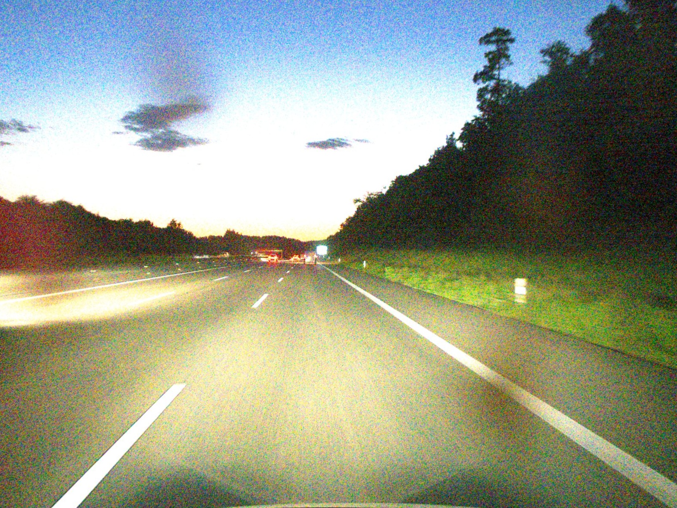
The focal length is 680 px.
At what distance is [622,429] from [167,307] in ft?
47.0

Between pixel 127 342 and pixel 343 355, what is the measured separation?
12.3 feet

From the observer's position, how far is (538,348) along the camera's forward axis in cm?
1180

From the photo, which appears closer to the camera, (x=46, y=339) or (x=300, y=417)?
(x=300, y=417)

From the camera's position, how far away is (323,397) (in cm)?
734

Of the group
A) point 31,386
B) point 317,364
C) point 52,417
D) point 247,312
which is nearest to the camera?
point 52,417

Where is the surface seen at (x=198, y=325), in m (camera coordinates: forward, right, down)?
(14.30, -2.95, 1.43)

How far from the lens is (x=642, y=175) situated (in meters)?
24.7

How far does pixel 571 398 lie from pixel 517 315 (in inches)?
430

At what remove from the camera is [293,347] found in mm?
11225

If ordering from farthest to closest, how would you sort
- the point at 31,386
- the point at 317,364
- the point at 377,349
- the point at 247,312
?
the point at 247,312 → the point at 377,349 → the point at 317,364 → the point at 31,386

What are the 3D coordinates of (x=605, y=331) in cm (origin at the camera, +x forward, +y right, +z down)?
(1317, 509, 140)

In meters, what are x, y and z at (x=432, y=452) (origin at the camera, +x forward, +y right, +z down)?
(5.35, 0.73, 1.47)

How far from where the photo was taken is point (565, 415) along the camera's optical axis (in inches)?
267

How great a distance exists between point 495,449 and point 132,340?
7.78 meters

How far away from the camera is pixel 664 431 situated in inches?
248

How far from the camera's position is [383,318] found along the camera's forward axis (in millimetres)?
16498

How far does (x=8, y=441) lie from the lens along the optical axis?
5408mm

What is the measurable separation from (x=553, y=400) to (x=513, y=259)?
27913 mm

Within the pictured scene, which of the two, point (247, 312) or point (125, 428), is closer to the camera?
point (125, 428)

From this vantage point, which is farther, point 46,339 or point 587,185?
point 587,185

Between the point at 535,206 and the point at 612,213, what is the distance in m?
8.89

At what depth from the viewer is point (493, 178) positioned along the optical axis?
78.7 m
